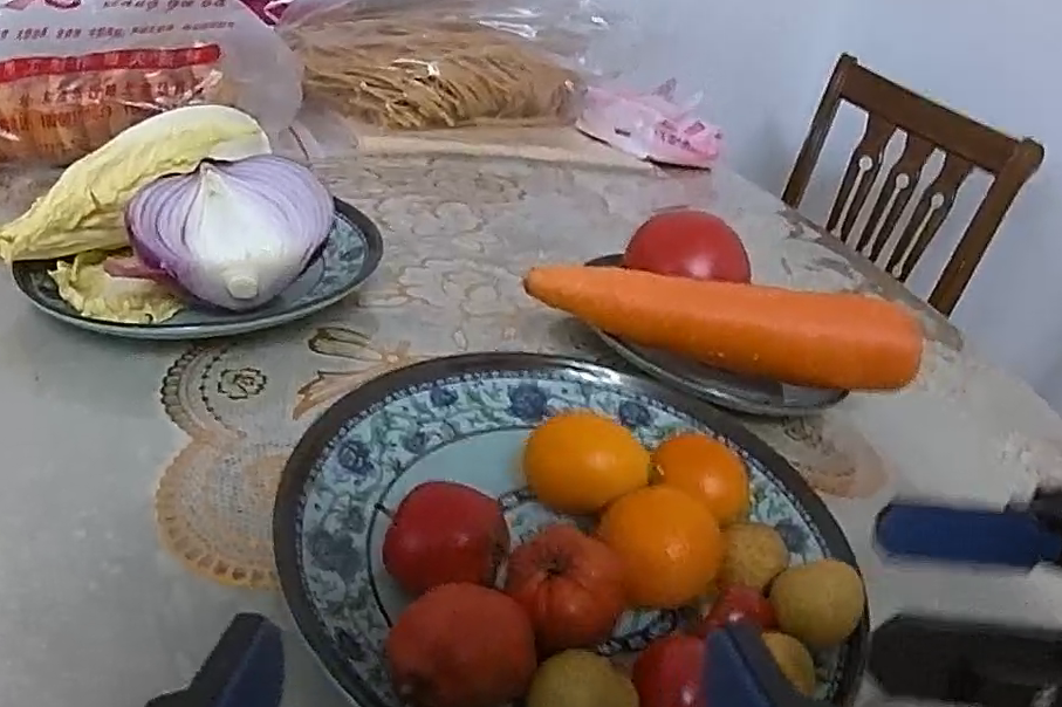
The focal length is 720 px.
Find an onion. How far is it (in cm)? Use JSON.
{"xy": [223, 228], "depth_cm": 25.7}
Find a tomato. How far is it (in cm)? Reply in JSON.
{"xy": [671, 666], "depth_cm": 15.6}
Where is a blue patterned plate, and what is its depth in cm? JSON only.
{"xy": [444, 418], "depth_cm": 24.5}
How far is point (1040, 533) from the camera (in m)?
0.158
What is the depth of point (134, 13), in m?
0.403
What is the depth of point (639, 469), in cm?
21.0
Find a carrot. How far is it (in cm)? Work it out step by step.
Location: (749, 329)
Opposite edges: (717, 366), (727, 282)
Size in pixels = √((727 - 717)² + (366 - 282)²) = 85 px
True size ≈ 3.5 cm
Distance from the camera = focal length × true size / size in pixels = 720 × 3.5 / 85 = 29.6 cm
